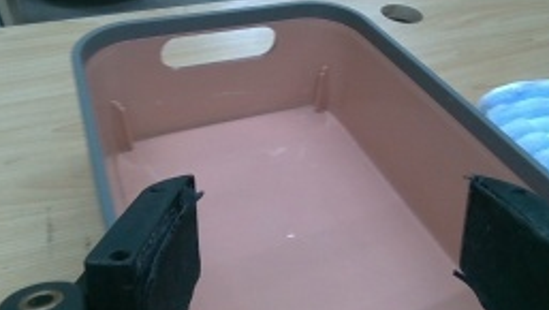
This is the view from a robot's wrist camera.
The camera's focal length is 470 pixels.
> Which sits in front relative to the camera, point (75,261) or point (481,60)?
point (75,261)
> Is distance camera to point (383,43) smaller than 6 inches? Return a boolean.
False
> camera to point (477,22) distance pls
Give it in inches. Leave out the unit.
21.5
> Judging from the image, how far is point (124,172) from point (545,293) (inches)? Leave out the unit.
11.3
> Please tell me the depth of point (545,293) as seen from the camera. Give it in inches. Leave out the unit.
2.8
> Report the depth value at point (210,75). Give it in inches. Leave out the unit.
13.4
